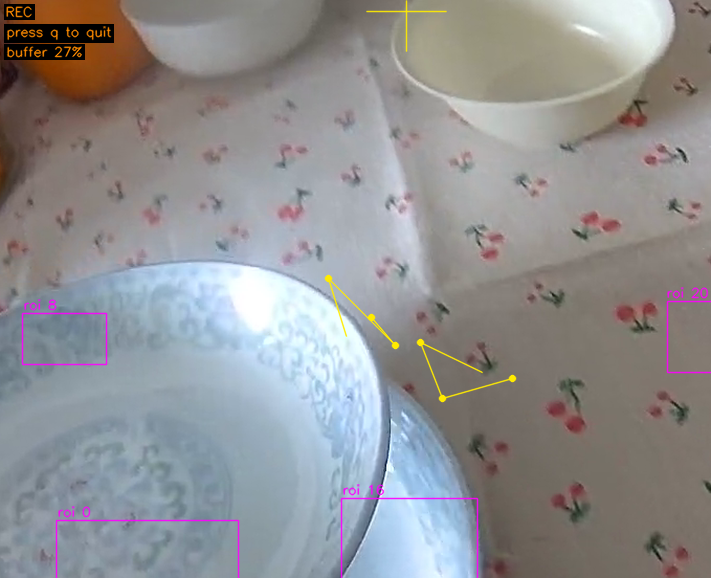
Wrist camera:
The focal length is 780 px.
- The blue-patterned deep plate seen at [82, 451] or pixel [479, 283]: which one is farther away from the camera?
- pixel [479, 283]
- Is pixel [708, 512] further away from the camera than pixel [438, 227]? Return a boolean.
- false
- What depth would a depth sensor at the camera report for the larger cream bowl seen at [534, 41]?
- 341 mm
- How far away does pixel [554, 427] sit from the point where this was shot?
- 235 mm
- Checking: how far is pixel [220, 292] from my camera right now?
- 199 mm
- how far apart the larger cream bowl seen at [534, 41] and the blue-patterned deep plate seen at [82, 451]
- 265 mm
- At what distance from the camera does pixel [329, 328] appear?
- 178 mm
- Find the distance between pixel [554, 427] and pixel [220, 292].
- 111 mm
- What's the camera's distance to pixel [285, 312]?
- 189 mm
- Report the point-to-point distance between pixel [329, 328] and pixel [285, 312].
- 16 mm
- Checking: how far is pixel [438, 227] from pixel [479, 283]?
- 34 mm
